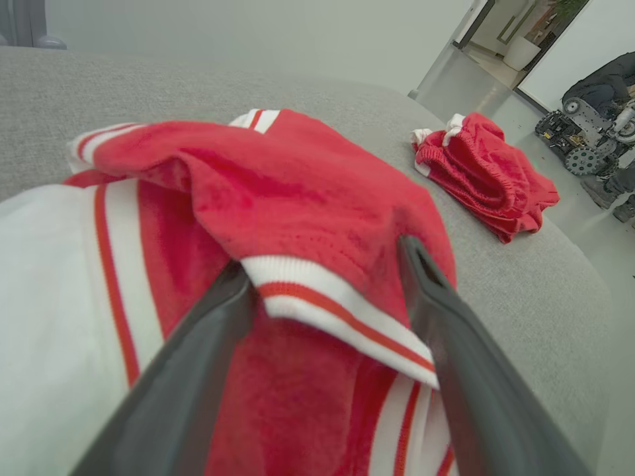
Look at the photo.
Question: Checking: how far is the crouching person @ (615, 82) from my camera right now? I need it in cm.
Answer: 208.5 cm

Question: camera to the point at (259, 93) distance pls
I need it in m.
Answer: 0.299 m

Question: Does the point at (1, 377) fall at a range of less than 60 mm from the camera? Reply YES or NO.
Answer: NO

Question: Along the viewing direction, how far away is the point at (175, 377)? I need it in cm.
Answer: 6.2 cm

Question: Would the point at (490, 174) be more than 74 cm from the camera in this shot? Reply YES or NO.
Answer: NO

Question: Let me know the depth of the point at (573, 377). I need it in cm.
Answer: 24.8 cm

